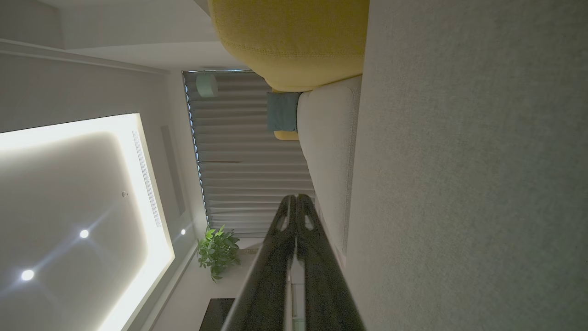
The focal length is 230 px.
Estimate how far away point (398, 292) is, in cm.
24.0
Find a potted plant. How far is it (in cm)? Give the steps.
Pixel: (217, 250)
Edge pixels: (200, 264), (234, 236)
Apparent span = √((234 - 200)² + (264 - 236)²) = 44 px
Actual span ≈ 70.7 cm
Depth = focal length × actual span / apparent span = 230 × 70.7 / 44 = 369.6 cm
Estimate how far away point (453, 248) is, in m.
0.16
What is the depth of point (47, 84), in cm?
171.9
